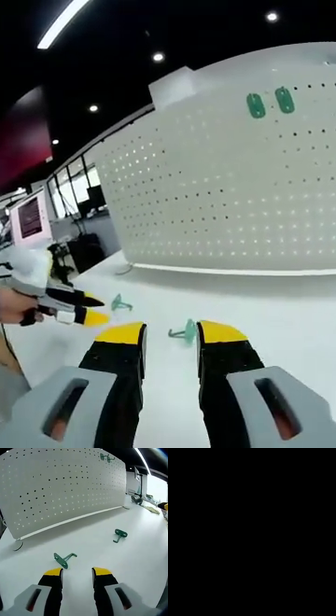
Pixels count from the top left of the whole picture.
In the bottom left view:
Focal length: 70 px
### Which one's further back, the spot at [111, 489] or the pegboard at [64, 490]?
That's the spot at [111, 489].

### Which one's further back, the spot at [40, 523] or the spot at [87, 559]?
That's the spot at [40, 523].

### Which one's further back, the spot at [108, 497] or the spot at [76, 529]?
That's the spot at [108, 497].

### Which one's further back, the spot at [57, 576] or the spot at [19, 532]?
That's the spot at [19, 532].

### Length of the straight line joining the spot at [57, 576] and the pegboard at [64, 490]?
About 0.257 m apart.

